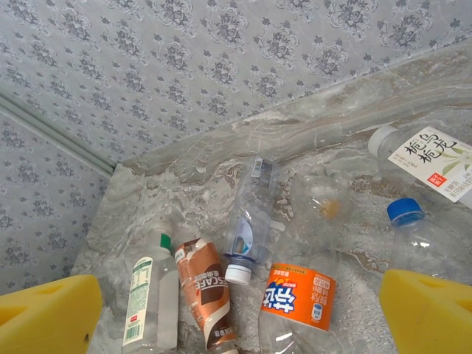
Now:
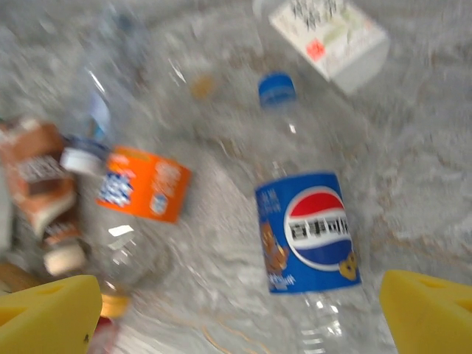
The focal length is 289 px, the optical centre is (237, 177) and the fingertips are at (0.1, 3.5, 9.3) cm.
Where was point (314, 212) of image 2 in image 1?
out of view
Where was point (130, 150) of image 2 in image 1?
[289, 265]
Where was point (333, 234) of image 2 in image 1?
out of view
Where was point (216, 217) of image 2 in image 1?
[362, 325]
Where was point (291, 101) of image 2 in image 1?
[419, 219]
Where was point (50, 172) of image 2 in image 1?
[216, 283]
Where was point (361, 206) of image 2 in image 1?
out of view
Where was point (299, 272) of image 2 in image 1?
out of view
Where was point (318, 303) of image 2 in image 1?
out of view
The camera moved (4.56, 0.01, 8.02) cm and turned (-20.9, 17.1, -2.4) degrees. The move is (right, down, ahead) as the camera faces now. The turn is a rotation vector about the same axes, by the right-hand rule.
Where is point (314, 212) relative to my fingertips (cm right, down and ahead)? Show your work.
In image 1: out of view, so can't triangulate
Depth by eye ≈ 18.9 cm
Right of the camera = (x − centre x) × depth / focal length = (314 − 237) × 18.9 / 289 = 5.0 cm
Down from the camera = (y − centre y) × depth / focal length = (212 − 177) × 18.9 / 289 = 2.3 cm
Offset = (right, down, depth) − fingertips = (5.0, 2.3, 18.9) − (0.1, 3.5, 9.3) = (4.9, -1.2, 9.6) cm
Between the fingers? no
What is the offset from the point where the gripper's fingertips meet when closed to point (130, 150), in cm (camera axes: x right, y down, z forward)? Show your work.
In image 1: (289, 265)
Lens distortion: small
Without the rotation = (289, 265) rotated by (20.9, -17.1, 2.4) degrees = (199, 156)
Disparity in x = 199 − 130 = 69 px
Pixels from centre = 199 − 237 = -38 px
Depth = (focal length × move right − pixels from centre × move ahead) / disparity = (289 × 4.56 − (-38) × 8.02) / 69 = (1317.84 − (-304.76)) / 69 = 1622.6 / 69 = 23.5 cm
Right of the camera = (x − centre x) × depth / focal length = (130 − 237) × 23.5 / 289 = -8.7 cm
Down from the camera = (y − centre y) × depth / focal length = (150 − 177) × 23.5 / 289 = -2.2 cm
Offset = (right, down, depth) − fingertips = (-8.7, -2.2, 23.5) − (0.1, 3.5, 9.3) = (-8.8, -5.7, 14.2) cm
Between the fingers? no
